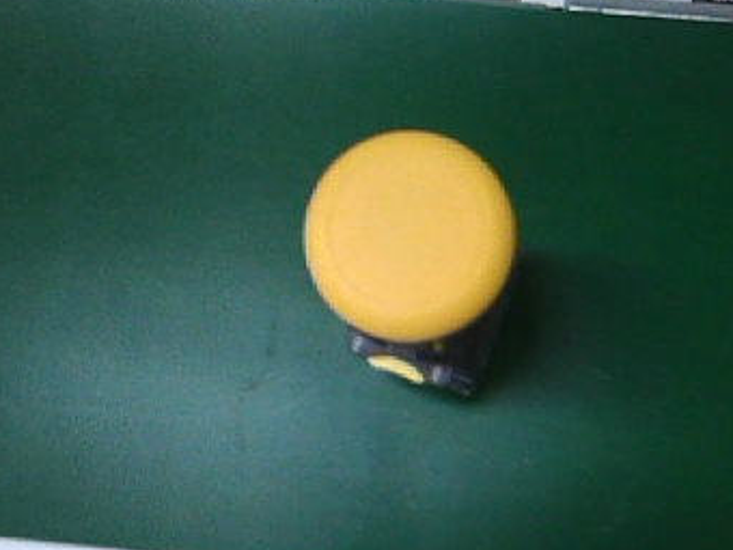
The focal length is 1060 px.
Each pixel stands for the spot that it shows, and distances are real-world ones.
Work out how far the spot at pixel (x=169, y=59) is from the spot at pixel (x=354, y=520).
12.9 cm
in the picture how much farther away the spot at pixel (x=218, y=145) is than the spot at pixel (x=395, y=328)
10.0 cm
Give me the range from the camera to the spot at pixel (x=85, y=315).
27.3 cm
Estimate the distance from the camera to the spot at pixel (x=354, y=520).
25.2 cm
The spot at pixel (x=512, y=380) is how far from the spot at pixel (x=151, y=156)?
10.8 cm
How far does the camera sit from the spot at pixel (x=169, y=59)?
28.8 cm
